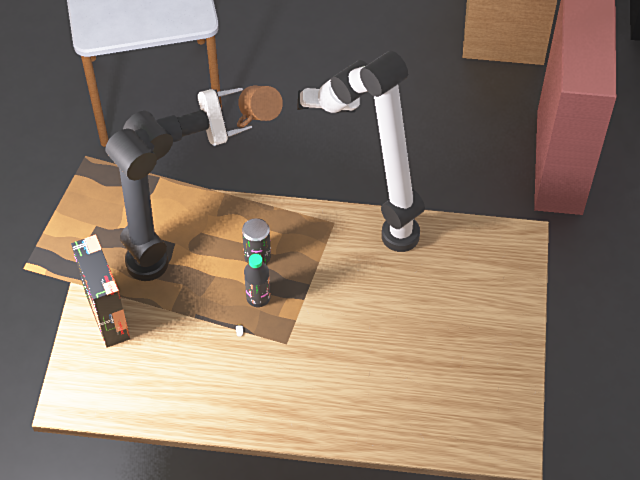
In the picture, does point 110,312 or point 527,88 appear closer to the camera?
point 110,312

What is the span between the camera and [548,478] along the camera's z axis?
141.71 inches

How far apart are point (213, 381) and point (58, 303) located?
106.4cm

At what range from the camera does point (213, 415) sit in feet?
9.732

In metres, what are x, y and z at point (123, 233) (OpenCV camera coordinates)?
(-0.469, -0.015, 3.107)

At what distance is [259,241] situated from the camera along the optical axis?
3099 millimetres

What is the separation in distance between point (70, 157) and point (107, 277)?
140.6 cm

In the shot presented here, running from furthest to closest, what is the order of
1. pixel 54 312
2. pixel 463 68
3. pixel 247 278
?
1. pixel 463 68
2. pixel 54 312
3. pixel 247 278

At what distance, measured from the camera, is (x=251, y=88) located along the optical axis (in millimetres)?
3019

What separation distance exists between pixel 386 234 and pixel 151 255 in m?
0.577

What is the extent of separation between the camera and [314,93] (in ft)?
10.164

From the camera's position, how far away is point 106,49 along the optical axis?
3892 mm

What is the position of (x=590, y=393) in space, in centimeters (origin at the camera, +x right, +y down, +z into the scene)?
(77.8, 44.2, 374.8)

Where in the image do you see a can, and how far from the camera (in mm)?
[256, 239], 3094 mm

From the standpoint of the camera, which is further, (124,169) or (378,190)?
(378,190)

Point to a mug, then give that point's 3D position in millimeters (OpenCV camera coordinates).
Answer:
(259,104), at (-139, -311, 2987)

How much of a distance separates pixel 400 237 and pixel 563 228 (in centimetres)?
104.4

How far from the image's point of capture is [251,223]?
3.119 m

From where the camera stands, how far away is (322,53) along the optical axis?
4.492 metres
